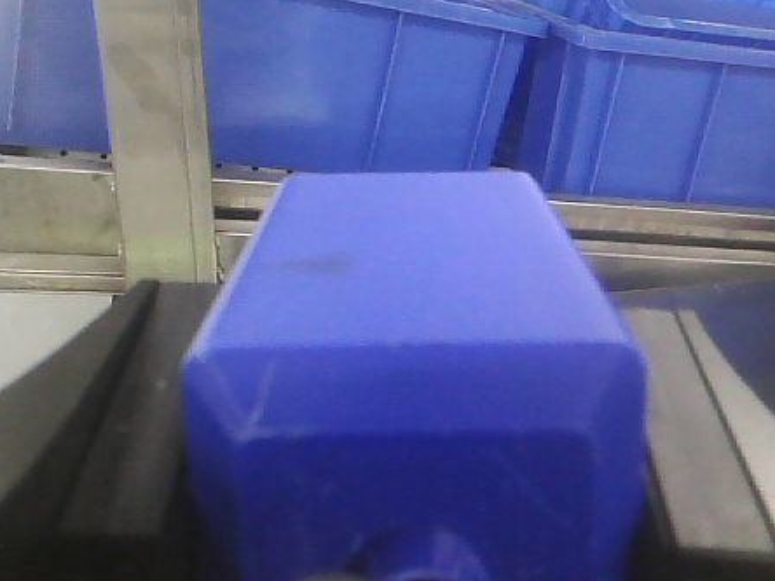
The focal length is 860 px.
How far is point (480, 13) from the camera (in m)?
0.751
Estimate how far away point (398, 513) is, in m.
0.076
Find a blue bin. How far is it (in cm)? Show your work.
Pixel: (428, 435)
Edges: (184, 400), (644, 400)
Size in the image = 644 - 184 = 460 px
Physical size ≈ 4.1 cm
Distance = focal length · physical size / size in the image = 860 · 4.1 / 460 = 7.7 cm
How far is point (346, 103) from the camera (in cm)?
74.4
